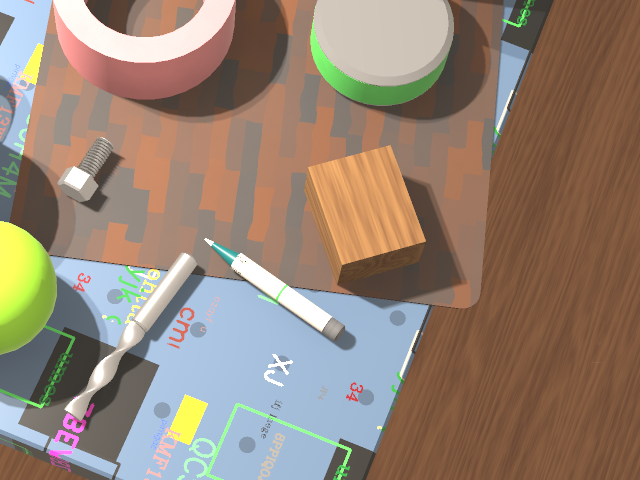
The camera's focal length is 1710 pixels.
1. depth from camera for the pen at <280, 292>
(Unit: mm)
About 982 mm
2. The bolt at <86, 171> to the block at <364, 214>, how far, in mm?
About 164 mm
3. Need depth of the block at <364, 214> from the camera. (Unit: mm)
About 979 mm
4. What is the true 3D distance from the pen at <280, 292> to point <320, 54>, in mm?
About 150 mm
5. What's the distance between point <319, 54> and point <413, 88>, in mm?
About 60 mm
